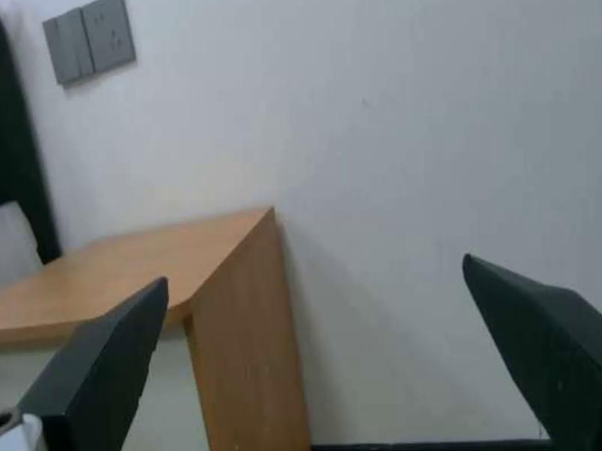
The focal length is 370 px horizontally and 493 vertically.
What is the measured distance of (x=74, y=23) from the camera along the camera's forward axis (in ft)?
2.200

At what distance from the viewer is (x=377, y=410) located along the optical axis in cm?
71.8

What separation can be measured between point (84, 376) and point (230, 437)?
370mm

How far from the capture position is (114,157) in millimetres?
713

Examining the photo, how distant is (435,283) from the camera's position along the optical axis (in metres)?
0.649

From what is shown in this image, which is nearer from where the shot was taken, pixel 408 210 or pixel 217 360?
pixel 217 360

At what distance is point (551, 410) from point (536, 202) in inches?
23.75

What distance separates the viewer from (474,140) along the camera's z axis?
1.952 feet

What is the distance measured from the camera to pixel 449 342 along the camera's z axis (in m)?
0.665

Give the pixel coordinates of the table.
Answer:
(152, 270)

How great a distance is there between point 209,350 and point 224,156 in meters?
0.353

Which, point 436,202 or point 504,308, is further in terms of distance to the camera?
point 436,202

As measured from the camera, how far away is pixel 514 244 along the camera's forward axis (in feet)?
2.014

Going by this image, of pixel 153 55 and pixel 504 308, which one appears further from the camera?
pixel 153 55

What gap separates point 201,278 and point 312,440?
48.7cm

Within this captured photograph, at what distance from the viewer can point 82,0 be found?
26.11 inches

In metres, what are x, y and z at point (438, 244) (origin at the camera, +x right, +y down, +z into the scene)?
(0.234, 0.025, 0.635)

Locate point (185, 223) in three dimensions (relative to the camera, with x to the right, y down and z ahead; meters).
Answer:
(-0.224, -0.003, 0.708)
